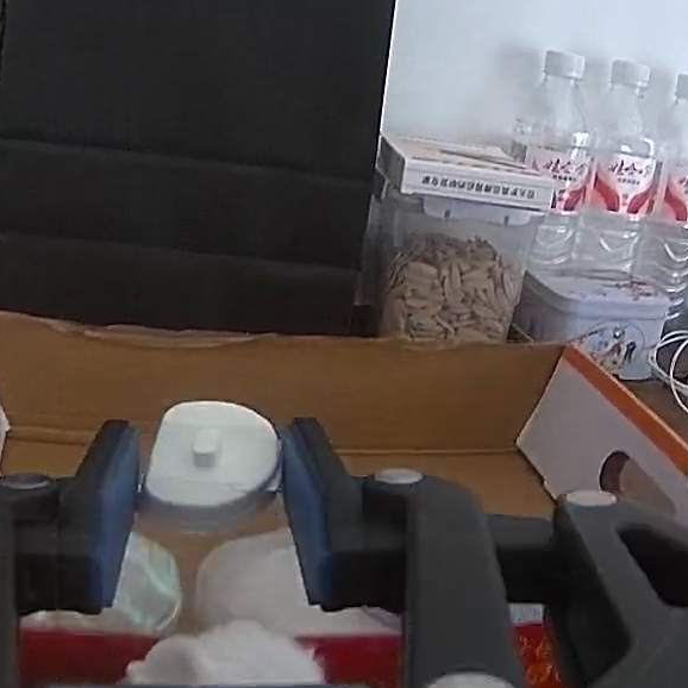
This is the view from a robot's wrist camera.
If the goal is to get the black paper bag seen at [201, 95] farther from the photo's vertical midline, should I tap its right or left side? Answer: right
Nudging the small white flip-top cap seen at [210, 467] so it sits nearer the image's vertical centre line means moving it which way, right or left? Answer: right
